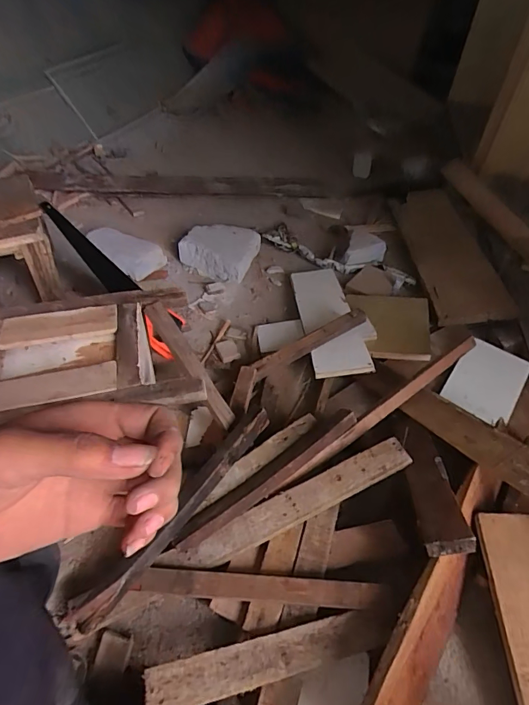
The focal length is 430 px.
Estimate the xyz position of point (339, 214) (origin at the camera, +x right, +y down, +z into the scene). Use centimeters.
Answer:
(25.8, -47.7, 146.7)

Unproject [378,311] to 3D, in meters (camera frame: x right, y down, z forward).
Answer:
(0.285, -0.103, 1.063)

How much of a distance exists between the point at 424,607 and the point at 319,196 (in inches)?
53.17

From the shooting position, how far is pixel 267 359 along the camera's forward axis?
0.891 metres

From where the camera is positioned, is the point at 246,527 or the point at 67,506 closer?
the point at 67,506

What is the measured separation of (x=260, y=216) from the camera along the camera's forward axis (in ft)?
4.819

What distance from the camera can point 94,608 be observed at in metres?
0.556

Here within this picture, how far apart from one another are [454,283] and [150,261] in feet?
2.627

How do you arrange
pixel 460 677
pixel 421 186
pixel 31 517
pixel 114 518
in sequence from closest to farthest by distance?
pixel 31 517
pixel 114 518
pixel 460 677
pixel 421 186

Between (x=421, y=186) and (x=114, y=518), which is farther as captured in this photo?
(x=421, y=186)

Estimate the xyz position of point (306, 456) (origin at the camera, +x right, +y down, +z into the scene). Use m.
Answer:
(0.071, 0.175, 0.714)

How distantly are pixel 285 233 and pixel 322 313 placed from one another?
1.240 ft

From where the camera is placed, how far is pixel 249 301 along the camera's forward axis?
1096mm

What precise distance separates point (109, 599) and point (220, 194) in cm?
130.1

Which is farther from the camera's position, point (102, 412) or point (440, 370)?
point (440, 370)

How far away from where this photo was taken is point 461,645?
0.604 metres

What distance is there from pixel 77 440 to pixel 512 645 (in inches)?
25.40

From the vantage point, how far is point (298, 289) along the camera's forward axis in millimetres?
1117

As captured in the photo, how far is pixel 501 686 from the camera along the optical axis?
565 mm

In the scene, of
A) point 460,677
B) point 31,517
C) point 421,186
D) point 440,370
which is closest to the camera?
point 31,517

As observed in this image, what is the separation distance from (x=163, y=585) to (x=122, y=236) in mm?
897

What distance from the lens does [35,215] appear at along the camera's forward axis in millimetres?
937

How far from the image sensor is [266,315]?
3.508 feet
